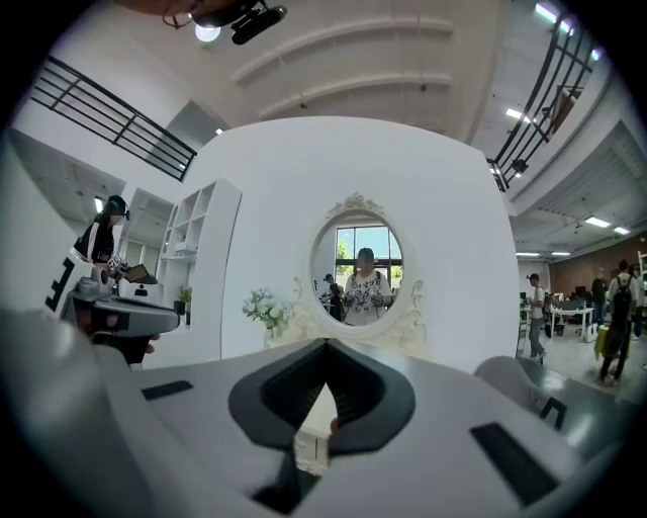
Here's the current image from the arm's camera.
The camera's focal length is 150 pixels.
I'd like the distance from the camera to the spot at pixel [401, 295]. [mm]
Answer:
616
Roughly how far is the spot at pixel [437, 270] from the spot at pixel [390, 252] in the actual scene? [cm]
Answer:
23
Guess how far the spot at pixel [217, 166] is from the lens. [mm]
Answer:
1504
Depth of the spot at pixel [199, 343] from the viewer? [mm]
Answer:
809
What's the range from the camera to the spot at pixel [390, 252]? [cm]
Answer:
69
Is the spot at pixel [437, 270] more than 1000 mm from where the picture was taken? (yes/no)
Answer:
no
